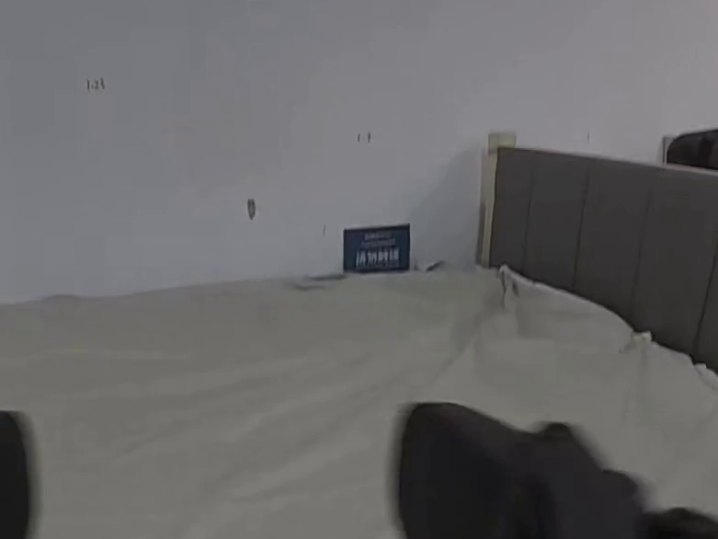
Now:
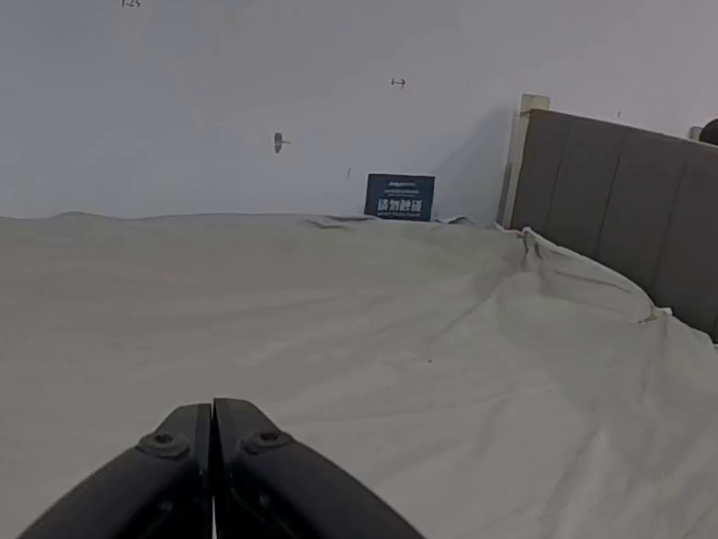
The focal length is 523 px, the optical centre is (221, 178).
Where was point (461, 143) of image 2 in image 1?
[433, 187]
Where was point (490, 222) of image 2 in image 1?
[468, 263]
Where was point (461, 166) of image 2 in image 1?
[435, 210]
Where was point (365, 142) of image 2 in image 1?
[338, 196]
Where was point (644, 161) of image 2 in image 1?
[612, 190]
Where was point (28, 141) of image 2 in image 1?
[7, 226]
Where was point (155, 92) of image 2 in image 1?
[127, 170]
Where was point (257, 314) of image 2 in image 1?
[239, 387]
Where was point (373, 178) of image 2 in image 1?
[349, 233]
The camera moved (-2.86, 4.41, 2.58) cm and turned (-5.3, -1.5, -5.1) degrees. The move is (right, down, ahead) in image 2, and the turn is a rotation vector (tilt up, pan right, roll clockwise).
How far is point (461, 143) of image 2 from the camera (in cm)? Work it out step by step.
Same point in image 1: (433, 187)
Lens distortion: too large to triangulate
Depth ≈ 119.8 cm
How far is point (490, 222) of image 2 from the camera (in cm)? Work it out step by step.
Same point in image 1: (468, 263)
Lens distortion: too large to triangulate
Depth ≈ 125.4 cm
